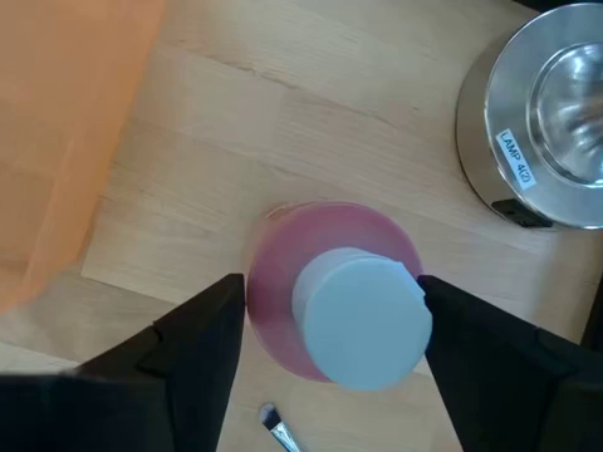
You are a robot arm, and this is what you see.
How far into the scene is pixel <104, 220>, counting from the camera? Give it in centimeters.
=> 23.0
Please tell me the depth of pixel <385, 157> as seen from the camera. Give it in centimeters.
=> 24.9
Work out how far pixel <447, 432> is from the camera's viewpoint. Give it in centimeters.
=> 26.1
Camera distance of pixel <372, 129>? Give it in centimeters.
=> 24.8
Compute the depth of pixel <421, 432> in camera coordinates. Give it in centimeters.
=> 25.9
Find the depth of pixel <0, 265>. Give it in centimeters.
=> 22.4
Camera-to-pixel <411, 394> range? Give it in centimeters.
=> 25.7
